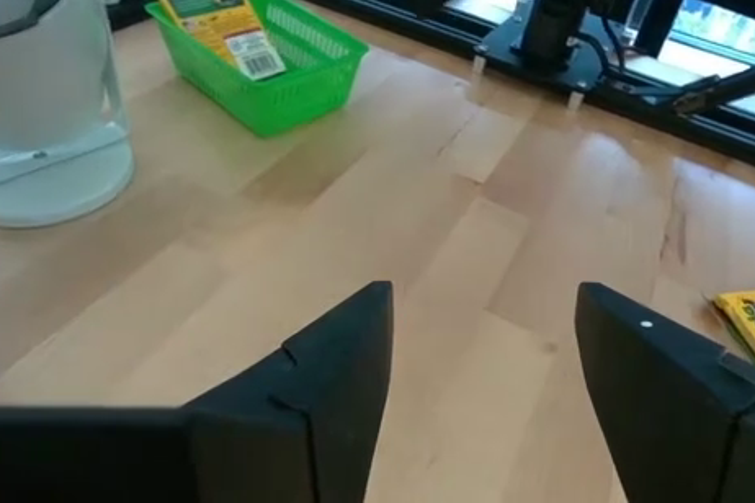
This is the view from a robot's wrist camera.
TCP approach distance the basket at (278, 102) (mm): 302
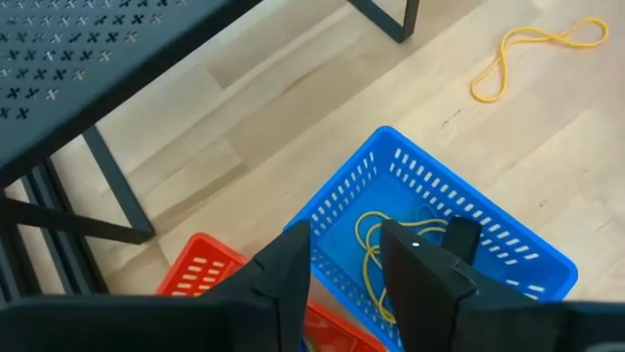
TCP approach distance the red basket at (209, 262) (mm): 115
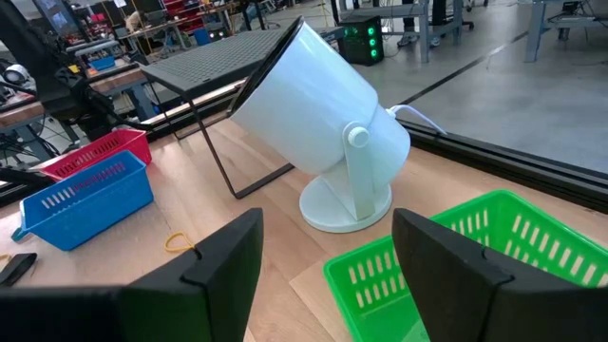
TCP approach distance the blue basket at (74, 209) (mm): 243
